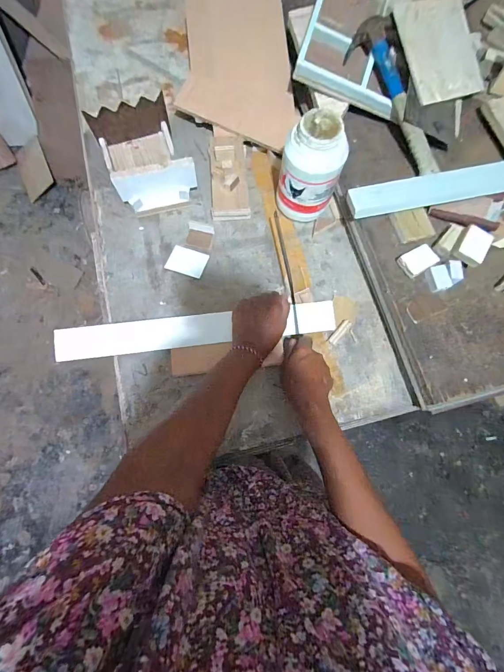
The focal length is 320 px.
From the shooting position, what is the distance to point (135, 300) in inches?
21.39

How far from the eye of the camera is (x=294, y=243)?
58.2cm

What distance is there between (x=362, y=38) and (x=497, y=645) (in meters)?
1.822

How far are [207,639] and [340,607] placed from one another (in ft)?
0.335

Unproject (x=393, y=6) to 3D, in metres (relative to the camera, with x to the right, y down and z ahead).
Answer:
(0.246, -0.573, 0.562)

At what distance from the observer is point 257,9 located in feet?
2.112

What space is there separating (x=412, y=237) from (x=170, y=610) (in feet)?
1.839

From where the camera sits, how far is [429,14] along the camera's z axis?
0.561 metres

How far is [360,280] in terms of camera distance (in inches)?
22.39

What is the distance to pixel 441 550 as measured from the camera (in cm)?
124.3

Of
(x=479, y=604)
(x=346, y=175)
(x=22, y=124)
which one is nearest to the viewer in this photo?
(x=346, y=175)

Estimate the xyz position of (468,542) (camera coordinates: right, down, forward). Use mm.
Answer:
(831, 792, 1241)

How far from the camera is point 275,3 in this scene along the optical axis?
2.141ft

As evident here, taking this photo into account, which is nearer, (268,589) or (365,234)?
(268,589)

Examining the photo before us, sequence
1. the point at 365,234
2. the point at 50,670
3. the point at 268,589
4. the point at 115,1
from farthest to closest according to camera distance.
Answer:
the point at 115,1
the point at 365,234
the point at 268,589
the point at 50,670

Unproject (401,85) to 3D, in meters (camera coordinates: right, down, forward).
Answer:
(0.254, -0.425, 0.549)

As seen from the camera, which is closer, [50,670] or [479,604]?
[50,670]

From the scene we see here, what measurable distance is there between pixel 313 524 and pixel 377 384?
0.273 meters

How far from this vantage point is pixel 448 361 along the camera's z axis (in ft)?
1.582

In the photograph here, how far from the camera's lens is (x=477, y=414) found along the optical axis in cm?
138.5

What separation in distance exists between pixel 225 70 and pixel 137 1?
1.189 feet

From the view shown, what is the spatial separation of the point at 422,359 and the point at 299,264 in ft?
0.831

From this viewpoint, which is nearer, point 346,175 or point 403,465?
point 346,175
